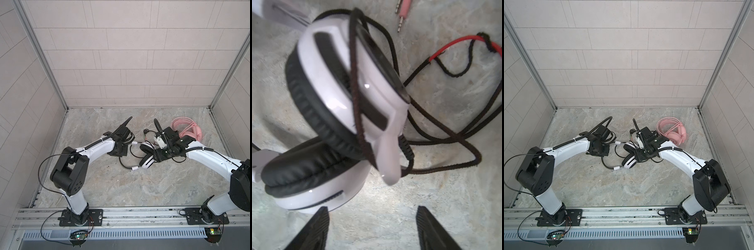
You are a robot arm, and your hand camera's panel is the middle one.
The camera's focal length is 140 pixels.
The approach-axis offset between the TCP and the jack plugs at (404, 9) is 13.7 cm.
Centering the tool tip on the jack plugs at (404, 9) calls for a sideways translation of 3.9 cm to the right.
